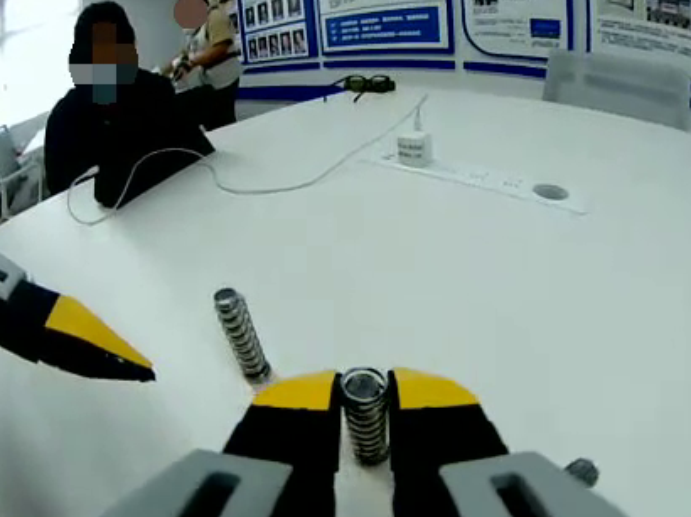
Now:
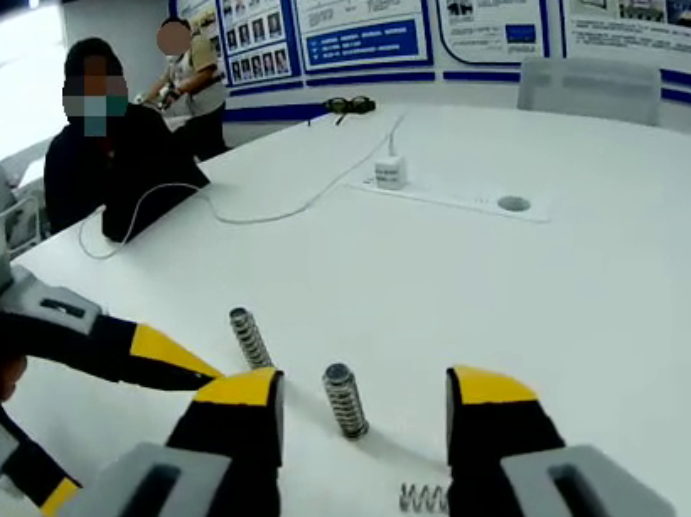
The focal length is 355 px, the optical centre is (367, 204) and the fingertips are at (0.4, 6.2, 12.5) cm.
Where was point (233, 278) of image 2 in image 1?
[230, 252]
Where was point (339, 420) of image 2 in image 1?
[355, 443]
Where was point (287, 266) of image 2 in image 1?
[293, 242]
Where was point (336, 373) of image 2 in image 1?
[361, 388]
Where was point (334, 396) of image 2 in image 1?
[354, 416]
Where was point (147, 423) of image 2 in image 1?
[99, 418]
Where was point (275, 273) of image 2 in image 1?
[279, 249]
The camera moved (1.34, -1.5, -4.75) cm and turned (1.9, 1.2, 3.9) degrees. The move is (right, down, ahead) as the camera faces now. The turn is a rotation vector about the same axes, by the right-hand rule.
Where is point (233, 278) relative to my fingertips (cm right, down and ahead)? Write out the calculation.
Same point in image 1: (230, 252)
Lens distortion: small
With the camera's turn undone = (230, 252) rotated by (-1.9, -1.2, -3.9) degrees = (225, 274)
Parallax in x = 225 - 233 = -8 px, too small to triangulate
Depth ≈ 33.2 cm
Right of the camera ≈ -13.4 cm
Down from the camera ≈ 7.4 cm
Offset = (right, down, depth) - fingertips = (-13.4, 7.4, 33.2) - (0.4, 6.2, 12.5) = (-13.8, 1.2, 20.7) cm
Is that point where the fingertips would close? no
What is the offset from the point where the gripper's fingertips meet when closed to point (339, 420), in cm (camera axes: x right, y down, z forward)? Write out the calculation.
Same point in image 1: (355, 443)
Lens distortion: large, but it mostly cancels out here
With the camera's turn undone = (355, 443) rotated by (-1.9, -1.2, -3.9) degrees = (364, 461)
Parallax in y = 461 - 420 = 41 px
Pixels from centre = 461 - 204 = 257 px
Depth = (focal length × move down - pixels from centre × move ahead) / parallax = (355 × (-1.5) - 257 × (-4.75)) / 41 = (-532.5 - (-1220.75)) / 41 = 688.25 / 41 = 16.8 cm
Right of the camera ≈ -1.5 cm
Down from the camera ≈ 11.8 cm
Offset = (right, down, depth) - fingertips = (-1.5, 11.8, 16.8) - (0.4, 6.2, 12.5) = (-1.9, 5.6, 4.3) cm
Is that point where the fingertips would close? no
